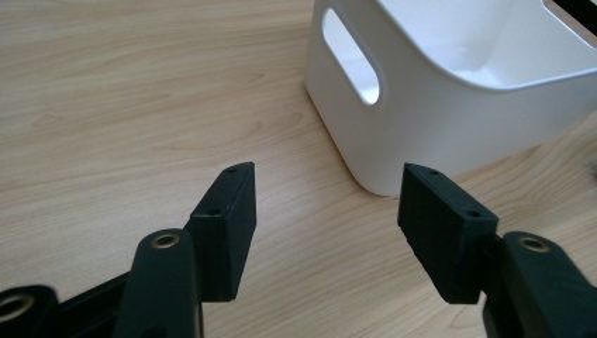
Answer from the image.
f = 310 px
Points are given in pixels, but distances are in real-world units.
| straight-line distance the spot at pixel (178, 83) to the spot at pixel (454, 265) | 30.5 cm. |
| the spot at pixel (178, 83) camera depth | 31.0 cm. |
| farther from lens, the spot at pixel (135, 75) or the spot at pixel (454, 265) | The spot at pixel (135, 75). |
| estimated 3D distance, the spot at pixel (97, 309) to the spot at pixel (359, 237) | 21.8 cm. |
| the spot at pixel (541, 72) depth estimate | 32.9 cm. |
